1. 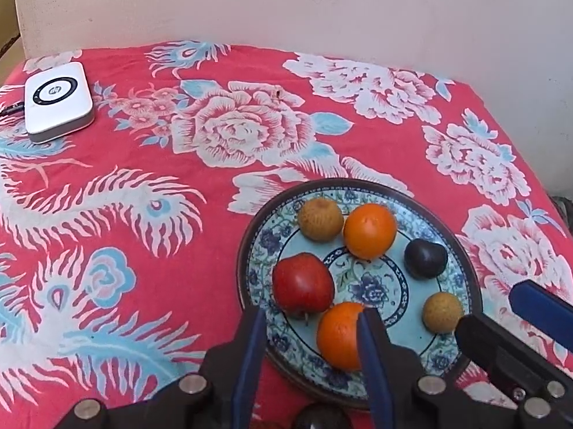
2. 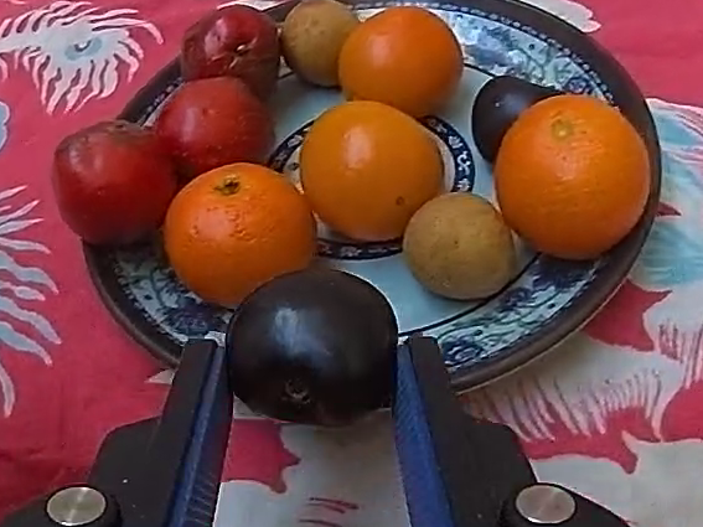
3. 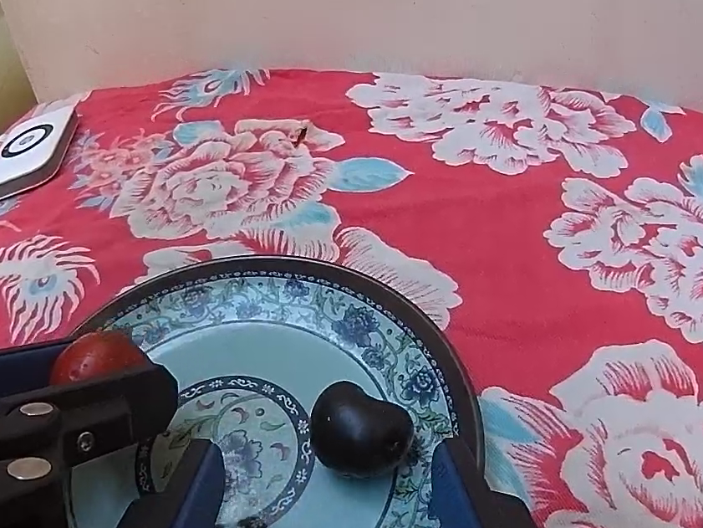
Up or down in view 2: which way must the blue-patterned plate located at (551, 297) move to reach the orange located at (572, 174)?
up
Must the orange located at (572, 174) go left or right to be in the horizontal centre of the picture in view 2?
left
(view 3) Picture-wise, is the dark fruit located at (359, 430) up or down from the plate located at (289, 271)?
down
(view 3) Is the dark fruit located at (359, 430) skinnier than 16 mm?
no
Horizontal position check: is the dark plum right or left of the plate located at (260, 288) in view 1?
right
